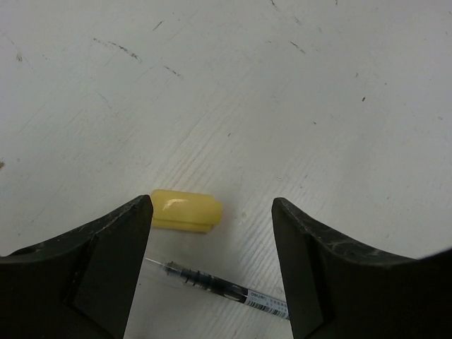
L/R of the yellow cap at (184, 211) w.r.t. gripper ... left
